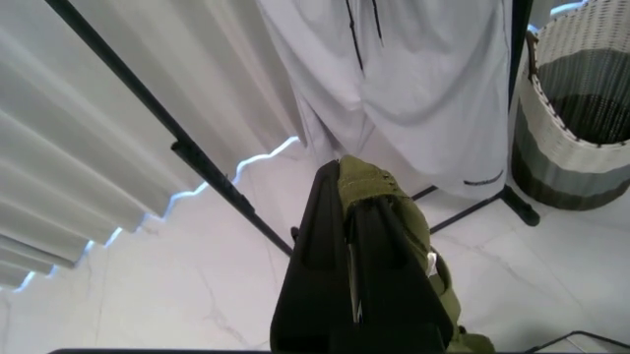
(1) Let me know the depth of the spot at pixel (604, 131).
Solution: approx. 1.025 meters
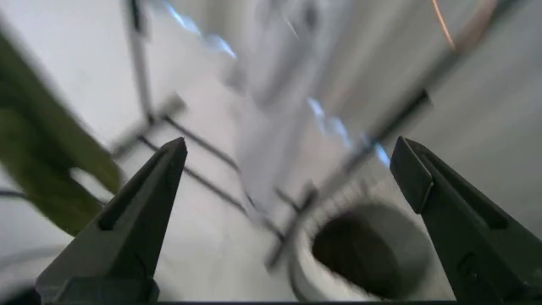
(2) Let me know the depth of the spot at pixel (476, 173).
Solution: approx. 1.136 meters
